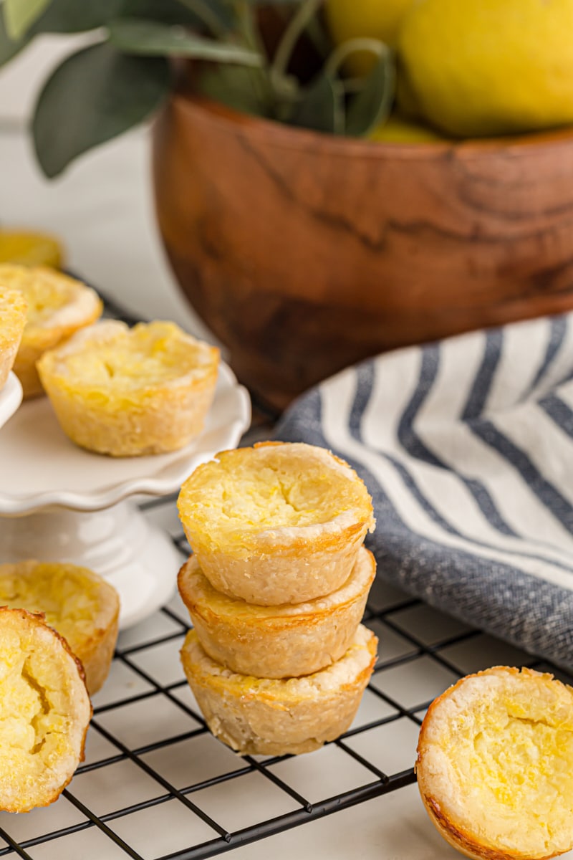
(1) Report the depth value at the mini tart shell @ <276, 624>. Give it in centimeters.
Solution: 45.9 centimeters
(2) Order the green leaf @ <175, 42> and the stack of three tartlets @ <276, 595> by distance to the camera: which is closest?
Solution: the stack of three tartlets
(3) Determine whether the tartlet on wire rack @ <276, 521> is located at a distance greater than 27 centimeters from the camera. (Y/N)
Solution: Y
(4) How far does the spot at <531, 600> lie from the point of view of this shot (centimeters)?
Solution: 53.5 centimeters
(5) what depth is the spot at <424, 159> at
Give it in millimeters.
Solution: 625 millimeters
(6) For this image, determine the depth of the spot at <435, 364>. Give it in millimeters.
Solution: 653 millimeters
